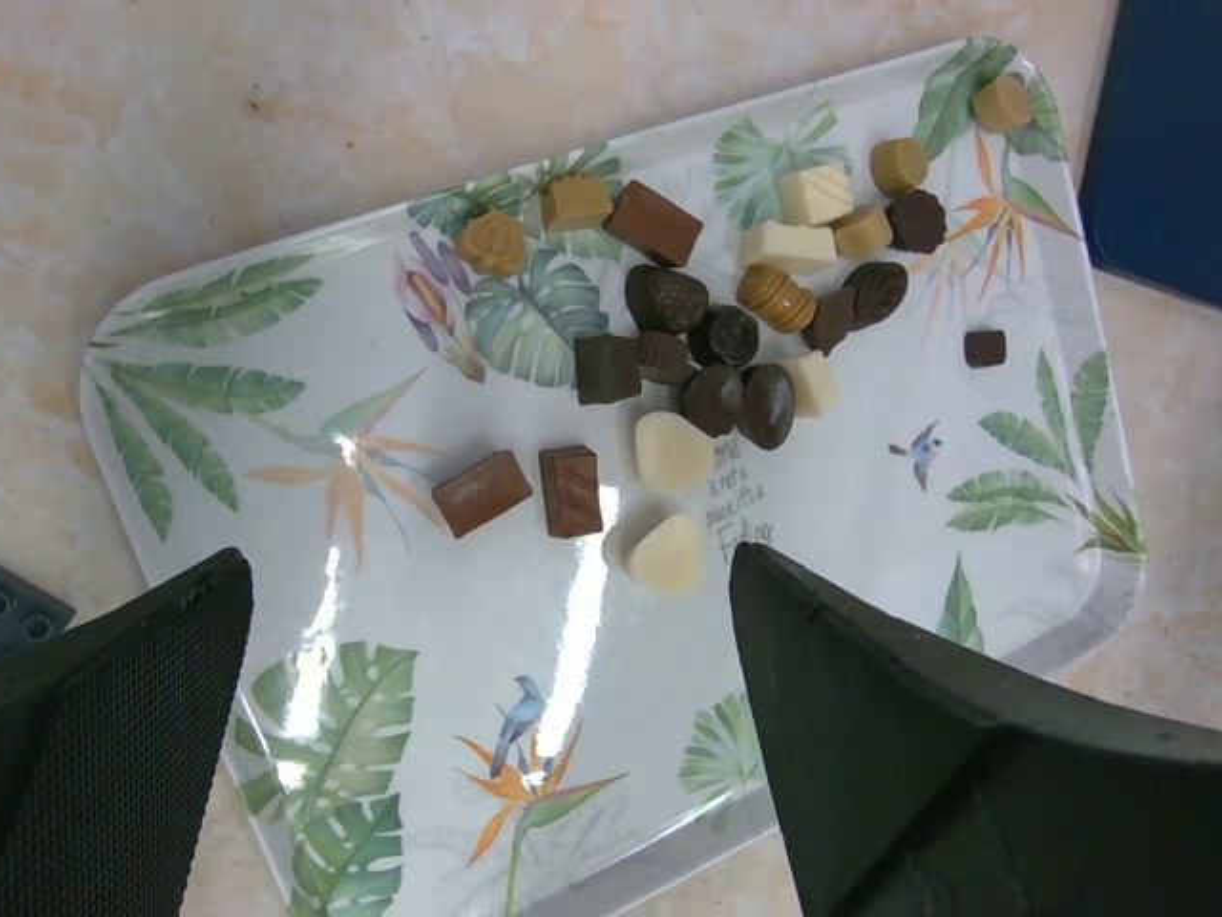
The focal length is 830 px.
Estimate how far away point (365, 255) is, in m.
0.317
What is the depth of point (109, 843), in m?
0.093
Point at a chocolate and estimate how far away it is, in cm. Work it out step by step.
Position in the image: (474, 497)
Edge pixels: (443, 515), (520, 471)
Span in the image = sqrt((520 - 443)**2 + (515 - 471)**2) = 89 px
Actual span ~ 3.4 cm
Distance from the camera = focal length * actual span / span in the image = 830 * 3.4 / 89 = 31.7 cm
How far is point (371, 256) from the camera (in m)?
0.318
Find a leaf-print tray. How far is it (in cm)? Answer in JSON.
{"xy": [317, 371], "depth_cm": 31.6}
